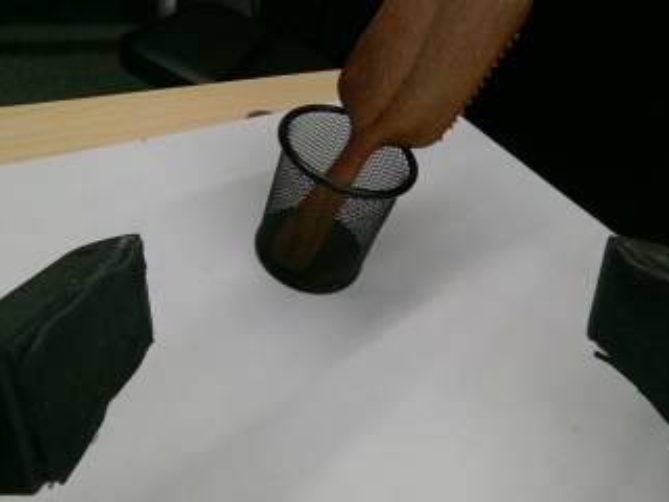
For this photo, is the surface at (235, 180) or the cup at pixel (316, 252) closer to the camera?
cup at pixel (316, 252)
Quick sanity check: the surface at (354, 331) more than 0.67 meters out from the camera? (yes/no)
no
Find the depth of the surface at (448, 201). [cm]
45.1
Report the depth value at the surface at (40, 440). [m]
0.059
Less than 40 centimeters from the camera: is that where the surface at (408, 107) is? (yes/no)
yes
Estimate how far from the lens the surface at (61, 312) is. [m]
0.063
